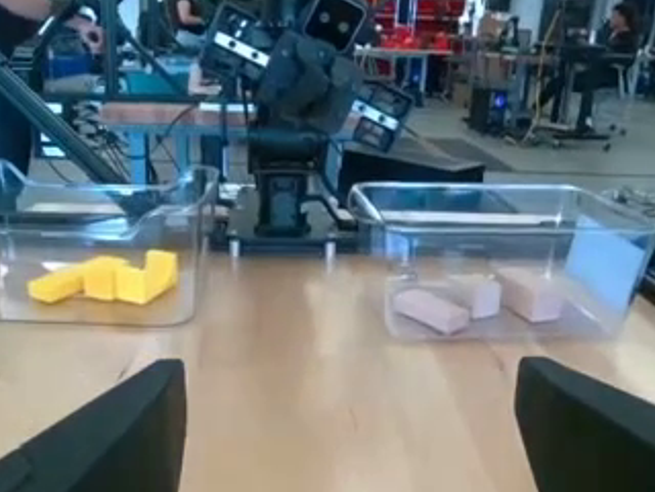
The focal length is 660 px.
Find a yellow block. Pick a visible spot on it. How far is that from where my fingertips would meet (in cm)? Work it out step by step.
Where the fingertips would meet: pixel (364, 387), depth ≈ 10.9 cm
Yellow block: pixel (54, 288), depth ≈ 56.8 cm
Ahead = object depth - fingertip depth = 56.8 - 10.9 = 45.9 cm
Right of the fingertips ≈ -22.2 cm
Down from the fingertips ≈ -0.7 cm
Total distance = √(ahead² + right² + down²) = √(45.9² + (-22.2)² + (-0.7)²) = 51.0 cm
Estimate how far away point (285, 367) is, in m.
0.495
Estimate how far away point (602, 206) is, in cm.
61.9
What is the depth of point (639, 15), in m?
5.036
